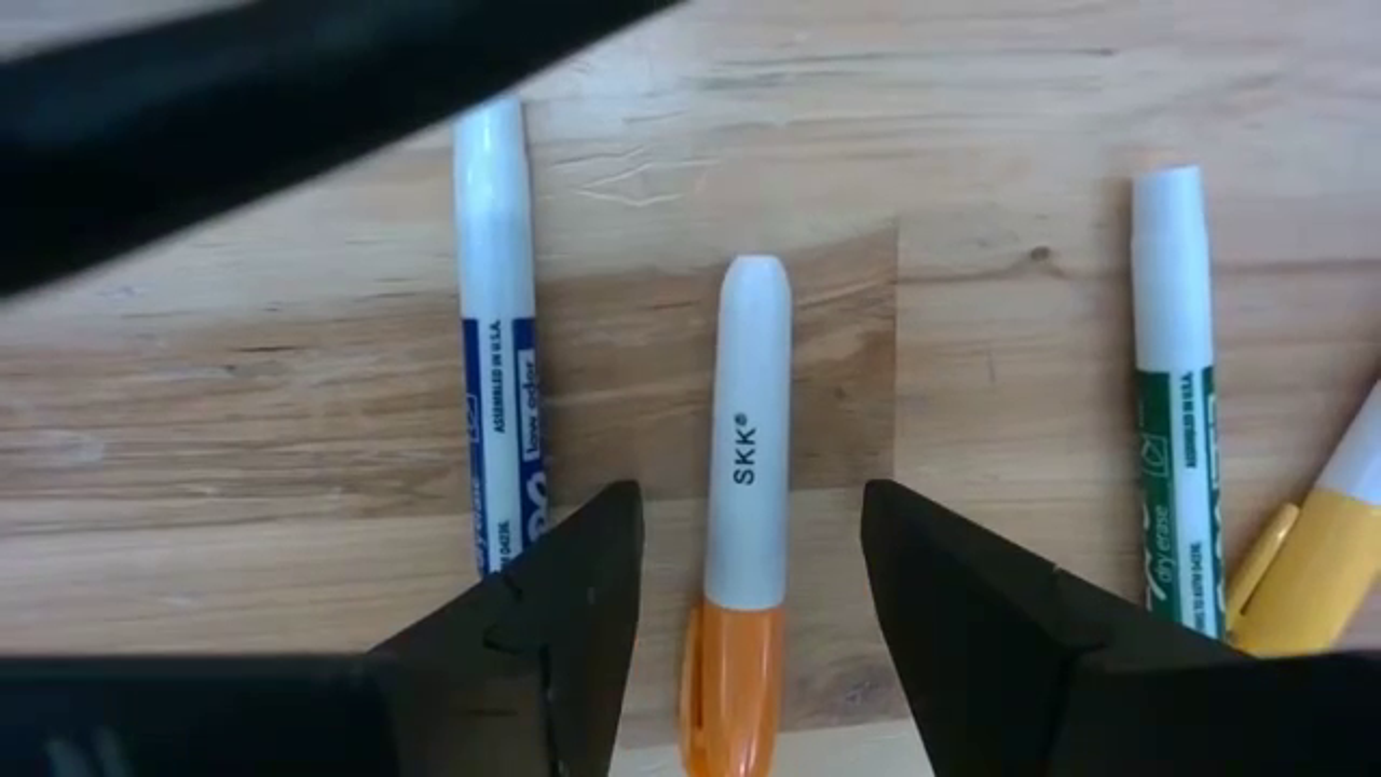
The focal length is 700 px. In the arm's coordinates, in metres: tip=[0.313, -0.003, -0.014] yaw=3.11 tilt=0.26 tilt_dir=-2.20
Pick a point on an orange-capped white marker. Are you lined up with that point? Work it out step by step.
Orange-capped white marker: at (743, 475)
Going straight down, the gripper lands at: (759, 517)
Offset right in the image ≈ -0.004 m
Offset up in the image ≈ 0.009 m
Image right, in the arm's axes = (cos(yaw), sin(yaw)) = (cos(3.11), sin(3.11)) = (-1.000, 0.032)
Image up, in the arm's axes = (-sin(yaw), cos(yaw)) = (-0.032, -1.000)
Move = offset right * image right + offset up * image up = -0.004 * (-1.000, 0.032) + 0.009 * (-0.032, -1.000) = (0.004, -0.009) m
Target = tip + move = (0.313, -0.003) + (0.004, -0.009) = (0.317, -0.012) m
Distance to move = sqrt(0.004^2 + (-0.009)^2) = 0.010 m
Lined up (within 0.02 m)? 0.010 < 0.02, so yes
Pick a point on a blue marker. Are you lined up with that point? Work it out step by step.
Blue marker: at (497, 344)
Going straight down, the gripper lands at: (759, 517)
Offset right in the image ≈ -0.037 m
Offset up in the image ≈ 0.028 m
Image right, in the arm's axes = (cos(yaw), sin(yaw)) = (cos(3.11), sin(3.11)) = (-1.000, 0.032)
Image up, in the arm's axes = (-sin(yaw), cos(yaw)) = (-0.032, -1.000)
Move = offset right * image right + offset up * image up = -0.037 * (-1.000, 0.032) + 0.028 * (-0.032, -1.000) = (0.036, -0.029) m
Target = tip + move = (0.313, -0.003) + (0.036, -0.029) = (0.349, -0.032) m
Distance to move = sqrt(0.036^2 + (-0.029)^2) = 0.046 m
Lined up (within 0.02 m)? 0.046 >= 0.02, so no
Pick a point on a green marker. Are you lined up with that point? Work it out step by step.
Green marker: at (1177, 389)
Going straight down, the gripper lands at: (759, 517)
Offset right in the image ≈ 0.063 m
Offset up in the image ≈ 0.020 m
Image right, in the arm's axes = (cos(yaw), sin(yaw)) = (cos(3.11), sin(3.11)) = (-1.000, 0.032)
Image up, in the arm's axes = (-sin(yaw), cos(yaw)) = (-0.032, -1.000)
Move = offset right * image right + offset up * image up = 0.063 * (-1.000, 0.032) + 0.020 * (-0.032, -1.000) = (-0.064, -0.018) m
Target = tip + move = (0.313, -0.003) + (-0.064, -0.018) = (0.249, -0.021) m
Distance to move = sqrt((-0.064)^2 + (-0.018)^2) = 0.066 m
Lined up (within 0.02 m)? 0.066 >= 0.02, so no
